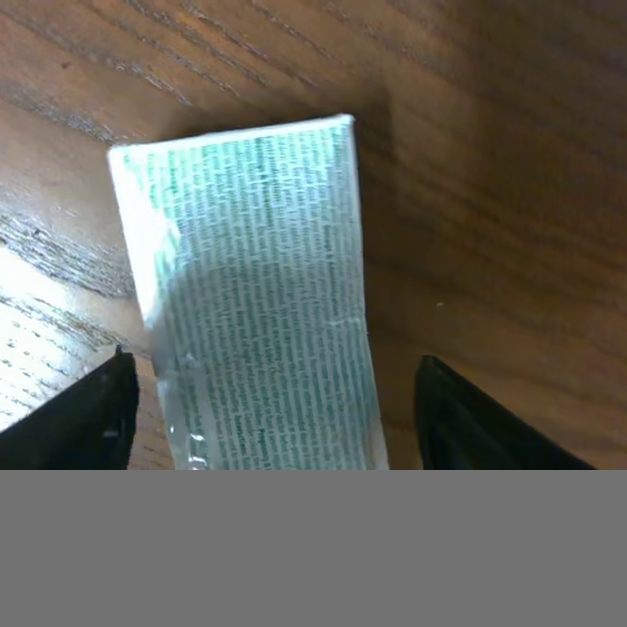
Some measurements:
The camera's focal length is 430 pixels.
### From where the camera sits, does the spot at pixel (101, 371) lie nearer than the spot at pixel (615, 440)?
Yes.

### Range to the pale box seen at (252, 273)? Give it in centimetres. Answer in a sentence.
The pale box seen at (252, 273) sits 9 cm from the camera.

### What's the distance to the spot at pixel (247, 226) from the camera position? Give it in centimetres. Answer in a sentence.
Along the camera's viewing axis, the spot at pixel (247, 226) is 9 cm out.

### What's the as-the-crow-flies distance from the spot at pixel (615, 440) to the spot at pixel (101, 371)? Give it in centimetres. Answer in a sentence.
distance from the spot at pixel (615, 440) to the spot at pixel (101, 371) is roughly 16 cm

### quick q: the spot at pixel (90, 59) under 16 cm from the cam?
Yes.

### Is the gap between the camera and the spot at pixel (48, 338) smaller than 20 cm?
Yes.

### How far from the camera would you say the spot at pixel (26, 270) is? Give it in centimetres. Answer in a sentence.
The range from the camera to the spot at pixel (26, 270) is 10 cm.

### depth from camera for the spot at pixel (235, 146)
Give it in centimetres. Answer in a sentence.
In this image, the depth of the spot at pixel (235, 146) is roughly 9 cm.

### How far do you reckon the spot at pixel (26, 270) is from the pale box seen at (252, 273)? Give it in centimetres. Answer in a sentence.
distance from the spot at pixel (26, 270) to the pale box seen at (252, 273) is roughly 6 cm

